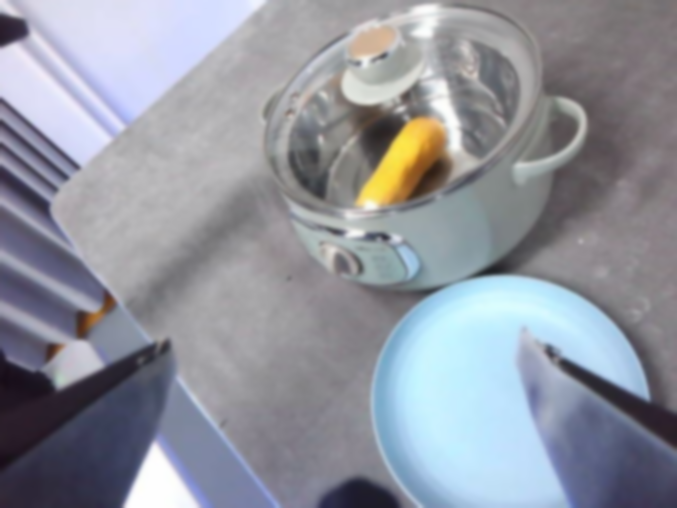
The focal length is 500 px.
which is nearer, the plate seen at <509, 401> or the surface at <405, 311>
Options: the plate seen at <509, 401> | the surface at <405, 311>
the plate seen at <509, 401>
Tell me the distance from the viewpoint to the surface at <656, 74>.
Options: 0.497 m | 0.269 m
0.497 m
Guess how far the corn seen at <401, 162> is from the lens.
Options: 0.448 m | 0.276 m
0.448 m
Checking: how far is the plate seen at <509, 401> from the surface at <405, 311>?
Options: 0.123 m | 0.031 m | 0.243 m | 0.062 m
0.123 m
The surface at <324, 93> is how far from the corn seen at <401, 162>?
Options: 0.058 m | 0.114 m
0.114 m
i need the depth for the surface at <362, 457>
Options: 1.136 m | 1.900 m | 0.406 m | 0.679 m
0.406 m
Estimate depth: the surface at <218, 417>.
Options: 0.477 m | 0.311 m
0.477 m
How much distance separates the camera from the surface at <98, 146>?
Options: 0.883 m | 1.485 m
1.485 m
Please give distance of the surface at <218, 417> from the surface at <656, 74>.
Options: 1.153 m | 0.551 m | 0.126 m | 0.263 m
0.551 m
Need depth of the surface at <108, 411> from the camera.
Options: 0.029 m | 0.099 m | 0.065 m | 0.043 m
0.099 m
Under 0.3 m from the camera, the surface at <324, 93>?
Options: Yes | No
No
